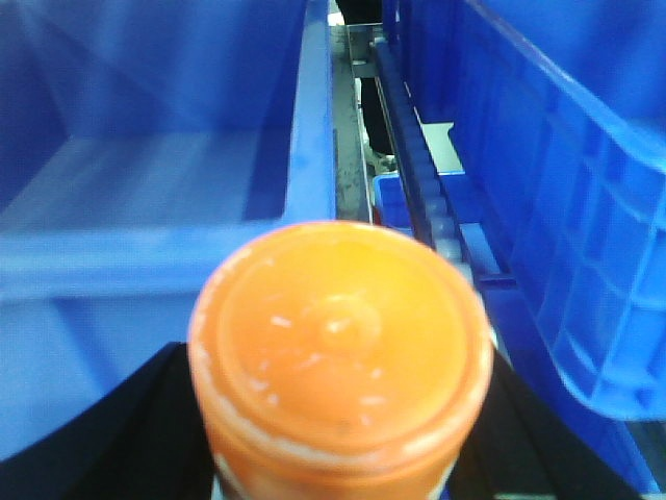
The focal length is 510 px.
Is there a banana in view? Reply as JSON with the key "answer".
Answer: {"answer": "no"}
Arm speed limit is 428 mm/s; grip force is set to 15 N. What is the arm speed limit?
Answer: The arm speed limit is 428 mm/s.
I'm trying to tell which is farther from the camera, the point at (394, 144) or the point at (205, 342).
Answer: point at (394, 144)
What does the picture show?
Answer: A shiny orange rounded object is close to the camera, with large blue bins behind it on the left and right.
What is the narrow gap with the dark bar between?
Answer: Two blue bins
